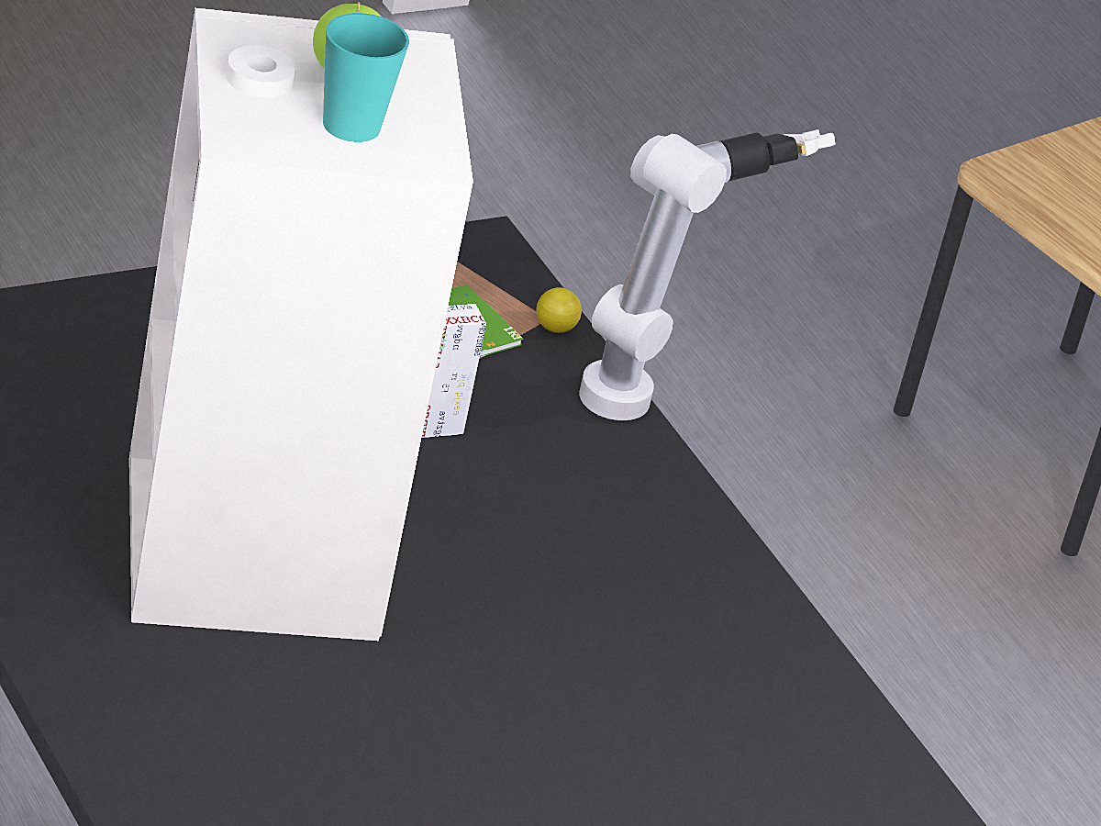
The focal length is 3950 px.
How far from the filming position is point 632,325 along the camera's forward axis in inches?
187.31

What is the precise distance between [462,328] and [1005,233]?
220.8 centimetres

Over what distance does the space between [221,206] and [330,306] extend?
171 mm

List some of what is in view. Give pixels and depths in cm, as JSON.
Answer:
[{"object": "ball", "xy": [559, 310], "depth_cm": 492.0}]

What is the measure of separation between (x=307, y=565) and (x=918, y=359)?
198.0 centimetres

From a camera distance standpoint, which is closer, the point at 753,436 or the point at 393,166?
the point at 393,166

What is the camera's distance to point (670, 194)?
468.1cm

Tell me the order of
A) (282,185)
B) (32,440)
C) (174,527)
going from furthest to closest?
(32,440) → (174,527) → (282,185)

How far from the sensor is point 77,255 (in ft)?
20.134

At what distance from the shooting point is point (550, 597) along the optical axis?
4539 mm

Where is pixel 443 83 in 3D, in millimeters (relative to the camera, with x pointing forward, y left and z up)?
(4205, 114, 352)

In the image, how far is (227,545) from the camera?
14.171 feet

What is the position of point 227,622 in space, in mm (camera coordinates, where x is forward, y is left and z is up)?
(4387, 360, -233)

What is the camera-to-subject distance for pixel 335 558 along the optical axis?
4.345 meters

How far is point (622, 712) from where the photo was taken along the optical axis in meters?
4.401

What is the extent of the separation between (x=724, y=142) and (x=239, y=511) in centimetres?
90.1

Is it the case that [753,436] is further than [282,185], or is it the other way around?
[753,436]

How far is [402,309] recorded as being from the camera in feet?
13.602
